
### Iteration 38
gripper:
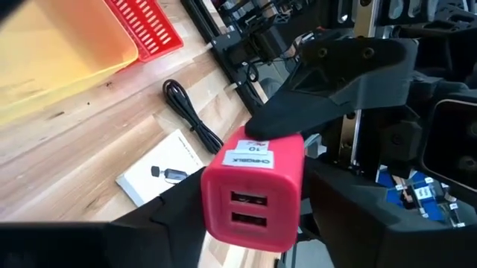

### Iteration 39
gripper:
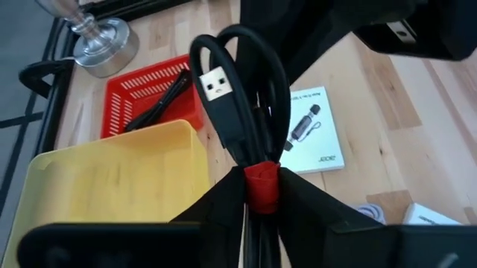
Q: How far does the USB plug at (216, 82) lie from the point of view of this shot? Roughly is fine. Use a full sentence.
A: From the viewpoint of this photo, the USB plug at (216, 82) is 10 cm away.
